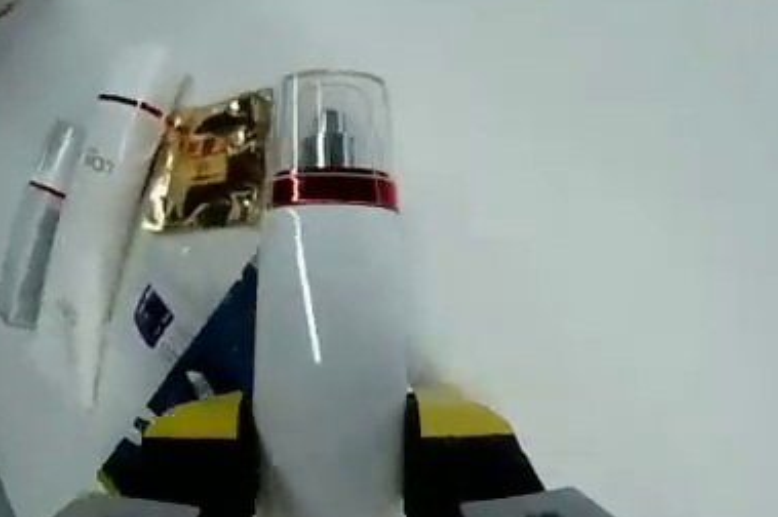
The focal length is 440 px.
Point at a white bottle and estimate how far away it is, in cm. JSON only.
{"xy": [331, 294], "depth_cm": 9.5}
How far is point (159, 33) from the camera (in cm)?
24.6
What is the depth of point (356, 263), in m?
0.10
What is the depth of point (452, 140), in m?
0.15
